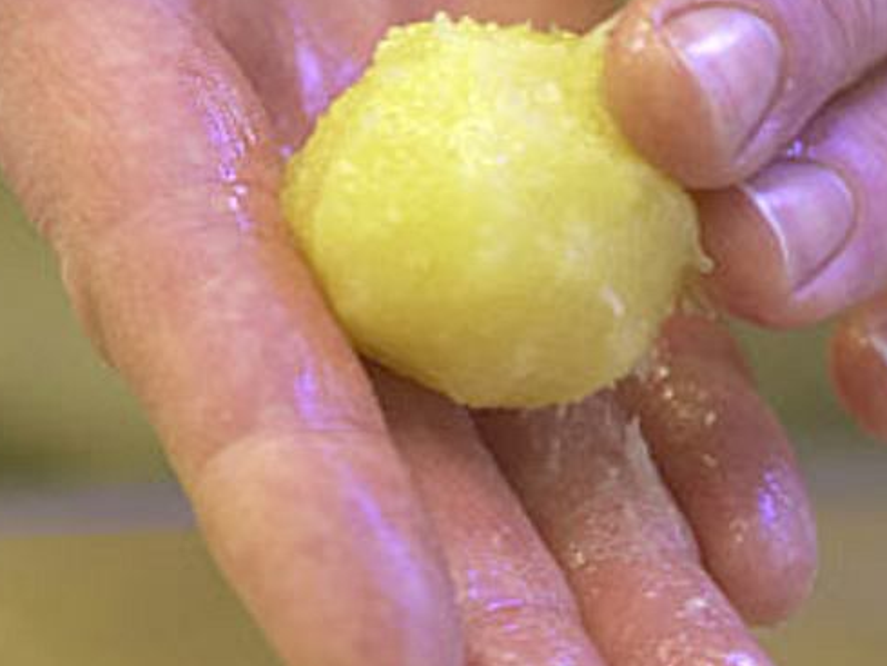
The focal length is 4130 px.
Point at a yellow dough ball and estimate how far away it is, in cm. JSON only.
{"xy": [487, 218], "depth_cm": 40.8}
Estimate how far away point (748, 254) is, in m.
0.414
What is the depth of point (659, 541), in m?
0.400
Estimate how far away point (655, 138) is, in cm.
40.4
